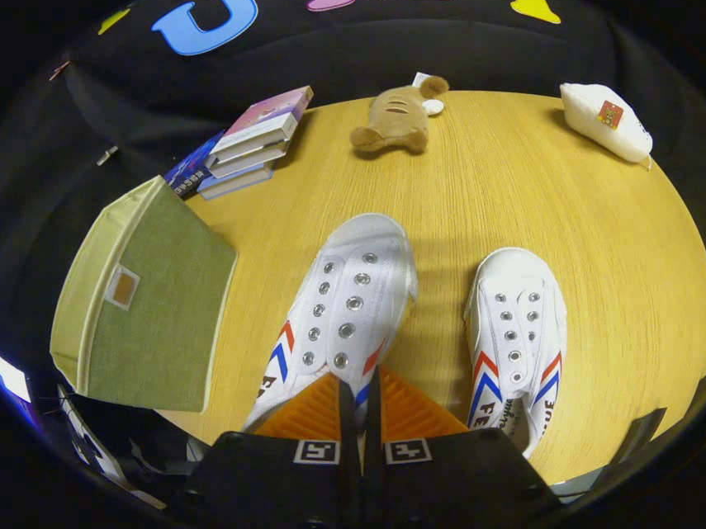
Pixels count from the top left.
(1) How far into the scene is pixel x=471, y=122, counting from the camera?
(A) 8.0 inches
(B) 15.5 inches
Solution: (B)
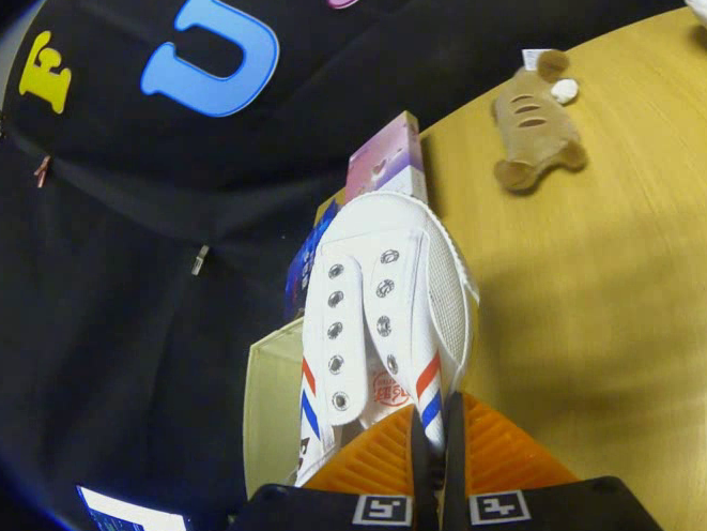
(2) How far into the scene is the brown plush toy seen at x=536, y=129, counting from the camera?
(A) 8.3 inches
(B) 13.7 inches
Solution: (B)
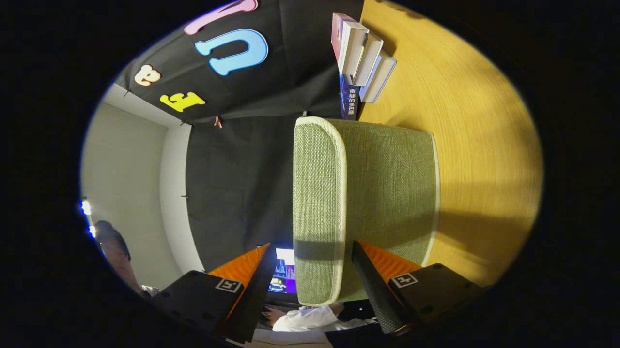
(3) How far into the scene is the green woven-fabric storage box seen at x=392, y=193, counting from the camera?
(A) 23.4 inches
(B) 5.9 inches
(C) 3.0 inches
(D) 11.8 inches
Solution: (B)
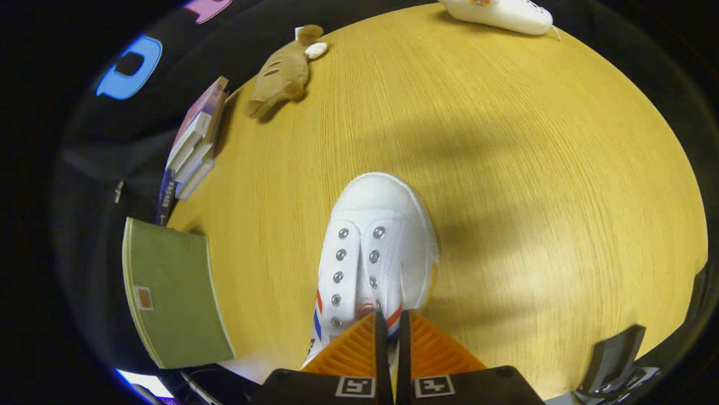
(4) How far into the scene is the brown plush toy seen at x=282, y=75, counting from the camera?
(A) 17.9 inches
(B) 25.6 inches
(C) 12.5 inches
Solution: (C)
